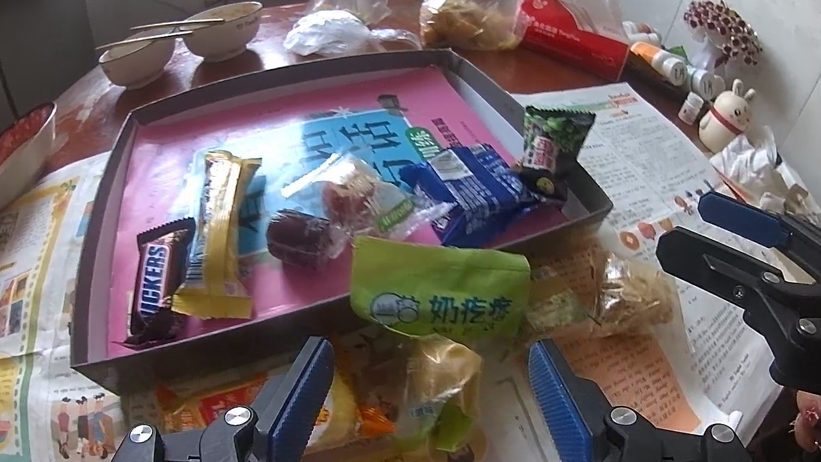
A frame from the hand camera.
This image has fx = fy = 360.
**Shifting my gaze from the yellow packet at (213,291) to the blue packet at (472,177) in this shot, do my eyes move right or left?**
Right.

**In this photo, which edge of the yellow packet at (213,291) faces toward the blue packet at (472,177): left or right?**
Right.

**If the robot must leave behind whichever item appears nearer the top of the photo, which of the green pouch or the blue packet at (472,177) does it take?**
The green pouch.

